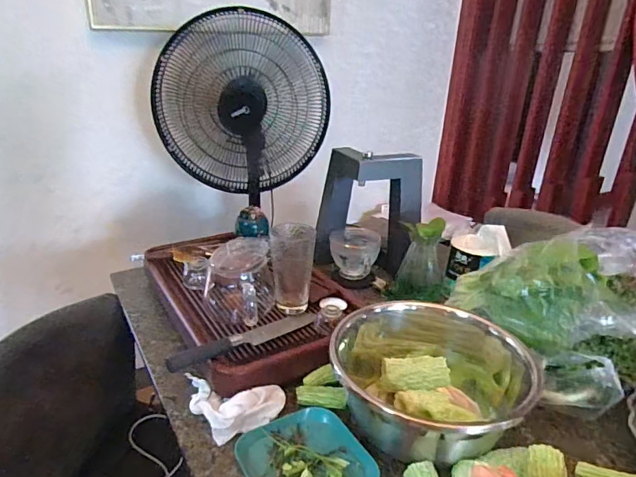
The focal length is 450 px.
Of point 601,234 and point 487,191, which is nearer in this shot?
point 601,234

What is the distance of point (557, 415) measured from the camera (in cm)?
63.7

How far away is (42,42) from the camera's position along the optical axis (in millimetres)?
1225

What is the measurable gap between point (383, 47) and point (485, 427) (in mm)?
1503

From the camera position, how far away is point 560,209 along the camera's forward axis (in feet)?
5.60

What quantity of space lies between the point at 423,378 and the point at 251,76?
0.88 metres

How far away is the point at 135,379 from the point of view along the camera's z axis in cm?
98.6

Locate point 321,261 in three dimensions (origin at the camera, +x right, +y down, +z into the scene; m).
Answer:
(0.006, 0.055, 1.032)

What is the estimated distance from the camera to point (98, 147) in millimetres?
1363

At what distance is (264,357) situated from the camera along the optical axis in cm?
65.6

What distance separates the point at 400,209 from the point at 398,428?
0.53 meters

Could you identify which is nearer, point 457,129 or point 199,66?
point 199,66

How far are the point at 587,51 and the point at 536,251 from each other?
1.17 m

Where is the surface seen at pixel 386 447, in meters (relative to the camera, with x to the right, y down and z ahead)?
(0.084, 0.260, 0.543)

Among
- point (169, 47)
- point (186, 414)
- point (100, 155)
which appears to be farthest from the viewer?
point (100, 155)

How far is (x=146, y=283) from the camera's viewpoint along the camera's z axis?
922mm

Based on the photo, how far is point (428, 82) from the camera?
1.89 meters

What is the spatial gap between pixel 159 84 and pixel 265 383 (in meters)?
0.80

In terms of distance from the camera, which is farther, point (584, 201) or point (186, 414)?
point (584, 201)

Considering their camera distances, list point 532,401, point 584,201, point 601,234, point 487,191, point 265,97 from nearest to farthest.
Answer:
point 532,401, point 601,234, point 265,97, point 584,201, point 487,191

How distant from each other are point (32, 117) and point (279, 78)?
27.58 inches

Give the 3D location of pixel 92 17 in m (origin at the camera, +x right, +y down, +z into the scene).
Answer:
(-0.584, -0.569, 1.155)

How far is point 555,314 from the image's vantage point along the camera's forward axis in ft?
2.07
